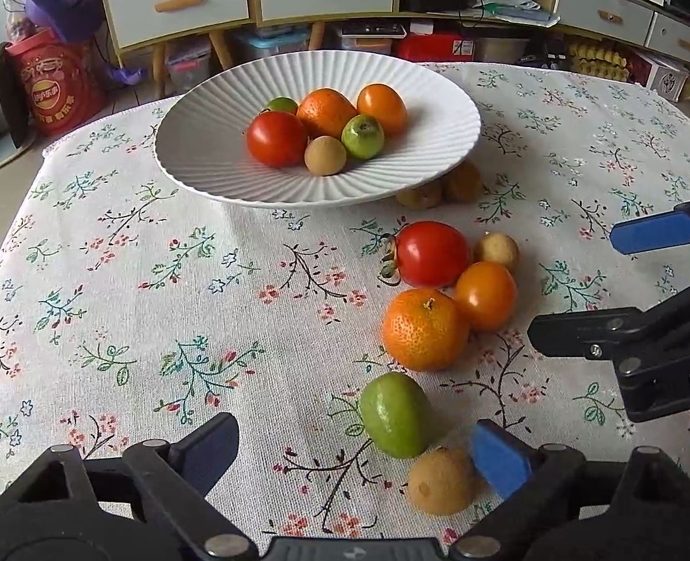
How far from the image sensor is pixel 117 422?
0.168 m

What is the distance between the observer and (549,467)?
3.17 inches

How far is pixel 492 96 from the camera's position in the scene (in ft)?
1.198

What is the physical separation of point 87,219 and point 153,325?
12.3cm

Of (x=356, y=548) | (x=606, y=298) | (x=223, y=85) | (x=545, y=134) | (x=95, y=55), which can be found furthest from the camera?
(x=95, y=55)

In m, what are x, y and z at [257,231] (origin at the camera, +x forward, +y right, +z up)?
(0.242, -0.050, 0.028)

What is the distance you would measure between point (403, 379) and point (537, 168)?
21.3cm

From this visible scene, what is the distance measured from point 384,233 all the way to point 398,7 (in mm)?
1073

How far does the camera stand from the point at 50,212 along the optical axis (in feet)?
0.889

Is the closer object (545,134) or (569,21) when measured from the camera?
(545,134)

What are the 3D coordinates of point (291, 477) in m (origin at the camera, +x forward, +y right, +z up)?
(0.154, -0.022, -0.077)

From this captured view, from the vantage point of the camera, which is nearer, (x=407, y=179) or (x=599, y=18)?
(x=407, y=179)

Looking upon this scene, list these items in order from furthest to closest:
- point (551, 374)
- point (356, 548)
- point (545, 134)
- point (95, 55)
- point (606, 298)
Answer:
point (95, 55)
point (545, 134)
point (606, 298)
point (551, 374)
point (356, 548)

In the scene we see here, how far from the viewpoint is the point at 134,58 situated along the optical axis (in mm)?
989

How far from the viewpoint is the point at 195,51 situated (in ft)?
3.371

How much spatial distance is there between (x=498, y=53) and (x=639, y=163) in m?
1.105

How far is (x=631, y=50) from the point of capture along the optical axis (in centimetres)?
122.1

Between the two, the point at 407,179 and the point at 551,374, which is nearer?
the point at 551,374

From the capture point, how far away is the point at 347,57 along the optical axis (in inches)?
12.60

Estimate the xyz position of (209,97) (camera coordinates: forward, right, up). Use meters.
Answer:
(0.289, -0.101, 0.139)

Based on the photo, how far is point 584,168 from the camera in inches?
11.63

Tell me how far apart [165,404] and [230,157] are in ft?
0.521

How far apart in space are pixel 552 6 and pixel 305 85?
1229 millimetres
